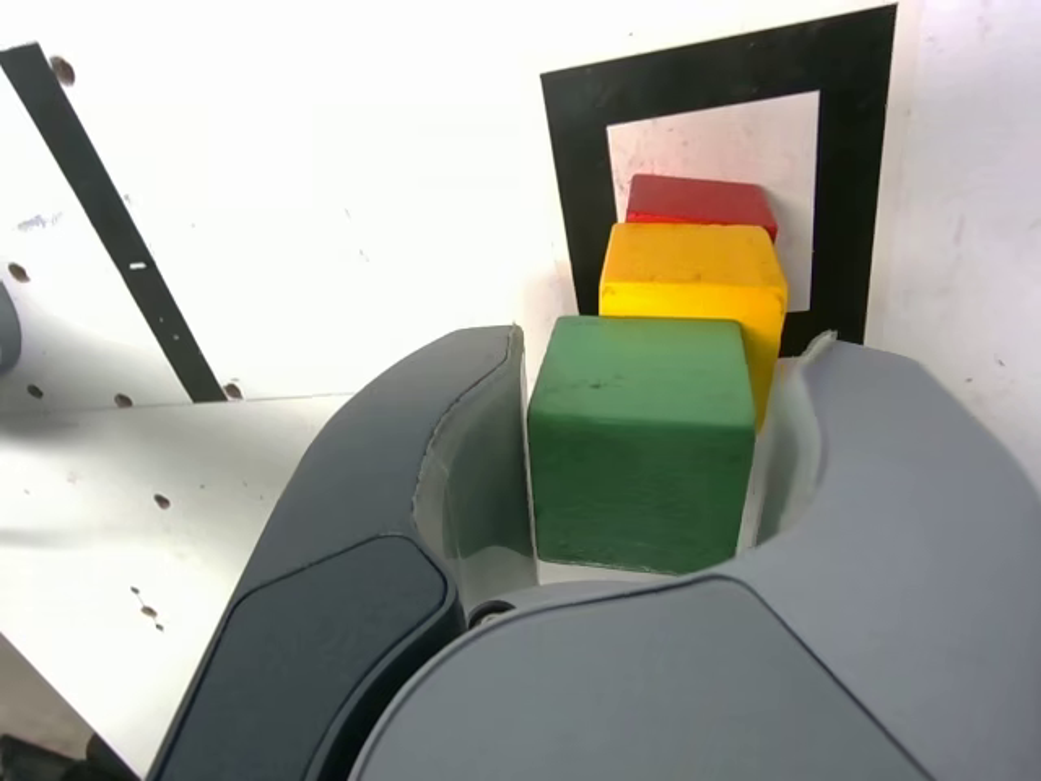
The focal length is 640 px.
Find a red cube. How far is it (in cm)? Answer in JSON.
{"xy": [701, 199], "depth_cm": 18.5}
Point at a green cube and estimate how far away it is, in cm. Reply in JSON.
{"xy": [643, 441], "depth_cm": 11.3}
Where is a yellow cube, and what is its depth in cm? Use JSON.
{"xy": [690, 277], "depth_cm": 13.9}
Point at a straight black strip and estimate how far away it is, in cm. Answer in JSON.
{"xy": [114, 230], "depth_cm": 25.5}
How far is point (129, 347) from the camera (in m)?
0.29
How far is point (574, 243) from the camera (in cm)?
22.1
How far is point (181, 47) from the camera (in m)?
0.21
